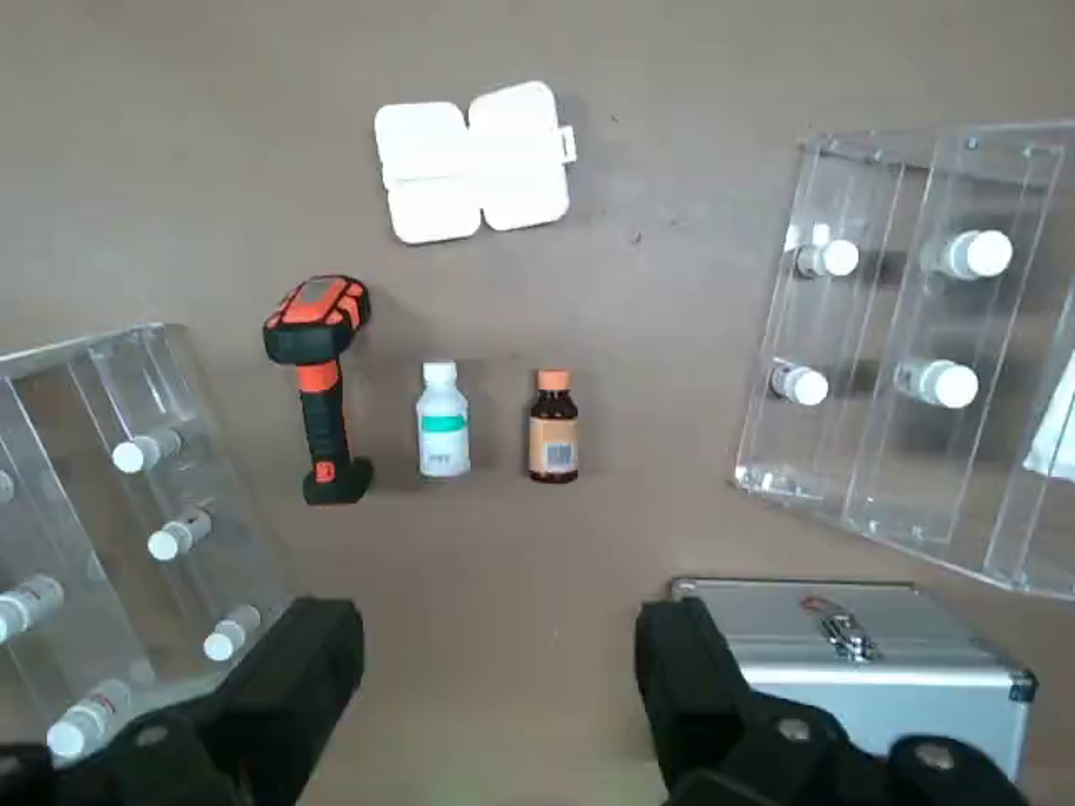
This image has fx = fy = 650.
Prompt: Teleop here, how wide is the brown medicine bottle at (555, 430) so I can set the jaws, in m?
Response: That'd be about 0.044 m.

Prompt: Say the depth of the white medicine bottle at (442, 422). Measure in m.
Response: Close to 0.560 m.

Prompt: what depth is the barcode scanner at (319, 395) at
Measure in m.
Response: The camera is 0.520 m from the barcode scanner at (319, 395).

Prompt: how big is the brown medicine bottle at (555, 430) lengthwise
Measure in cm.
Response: I make the brown medicine bottle at (555, 430) about 9.8 cm.

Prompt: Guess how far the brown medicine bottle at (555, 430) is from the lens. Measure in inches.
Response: The brown medicine bottle at (555, 430) sits about 22.1 in away.

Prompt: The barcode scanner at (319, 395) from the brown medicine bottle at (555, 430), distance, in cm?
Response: approx 19.6 cm

